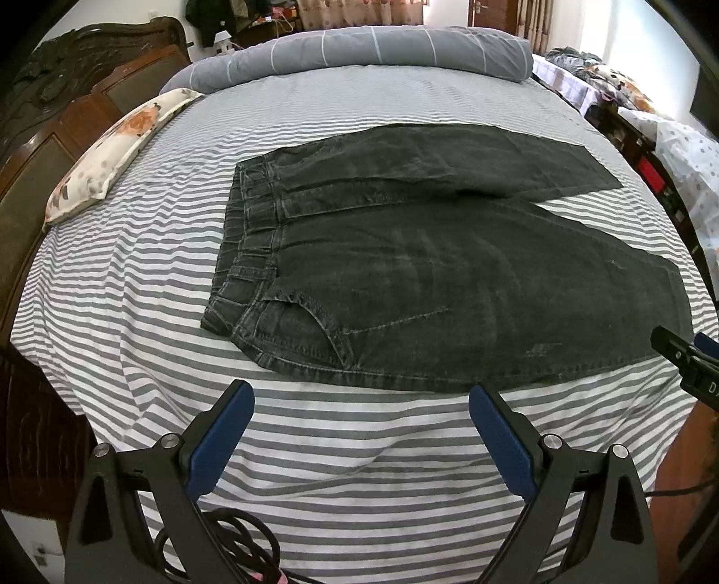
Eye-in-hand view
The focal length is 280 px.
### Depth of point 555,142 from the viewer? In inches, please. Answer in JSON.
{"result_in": 17.0}

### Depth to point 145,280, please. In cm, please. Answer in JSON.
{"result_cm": 29.1}

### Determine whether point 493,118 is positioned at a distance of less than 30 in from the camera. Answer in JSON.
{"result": true}

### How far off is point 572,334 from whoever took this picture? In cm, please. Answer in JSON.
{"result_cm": 24.0}

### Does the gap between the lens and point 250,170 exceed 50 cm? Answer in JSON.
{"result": false}

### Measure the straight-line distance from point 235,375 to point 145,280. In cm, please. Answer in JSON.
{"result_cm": 20.4}

